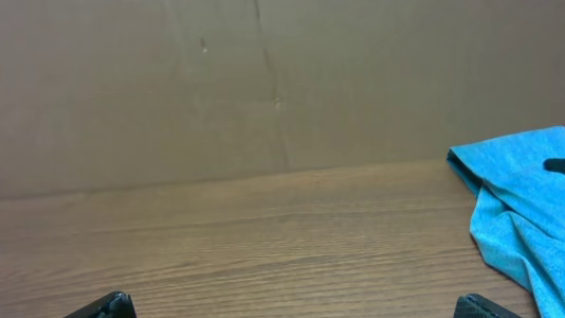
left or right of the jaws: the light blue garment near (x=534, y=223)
right
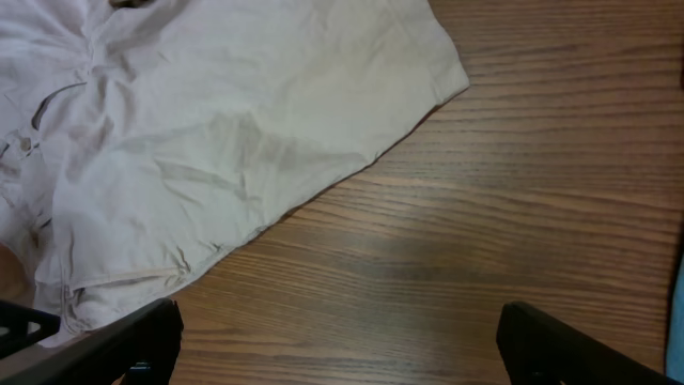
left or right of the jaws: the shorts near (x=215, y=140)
left
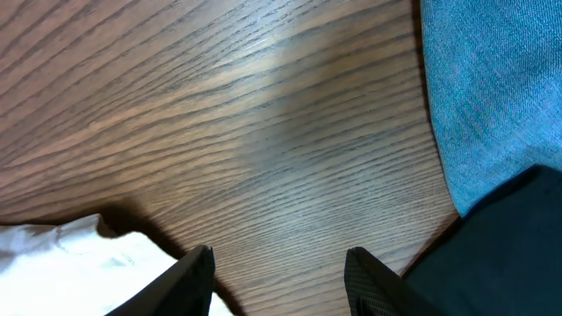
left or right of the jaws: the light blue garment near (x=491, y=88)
right
